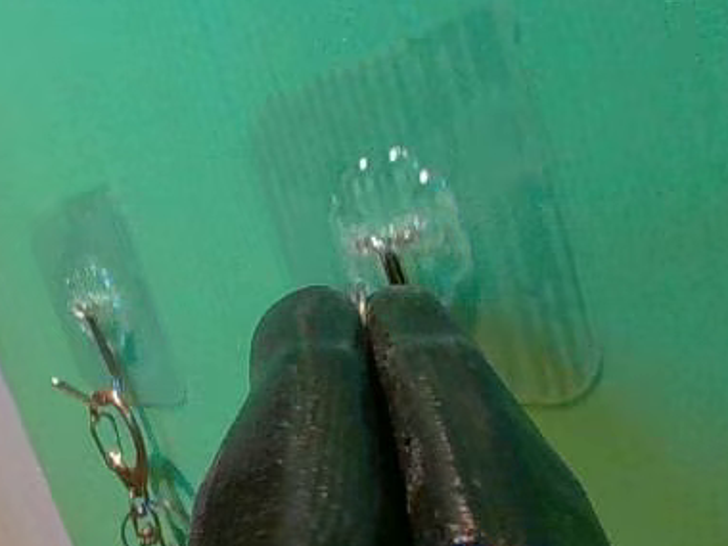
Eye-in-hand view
Prompt: camera to the spot at pixel 273,409 distance pls
Response: 7.1 cm or so.

Prompt: Which one is farther, camera-wise: the spot at pixel 276,213 or the spot at pixel 650,25?
Response: It would be the spot at pixel 276,213.

Prompt: At what distance from the camera does the spot at pixel 20,223 appear?
Response: The spot at pixel 20,223 sits about 19.8 cm away.

Prompt: Would you say the spot at pixel 702,92 lies more than 5.9 cm from where the camera is? Yes or no?
Response: yes

Prompt: Which object has the greater depth, the spot at pixel 324,326 or the spot at pixel 234,121?
Response: The more distant is the spot at pixel 234,121.

Prompt: How far do you reckon the spot at pixel 650,25 is from the spot at pixel 20,223?
Response: Approximately 16.7 cm.

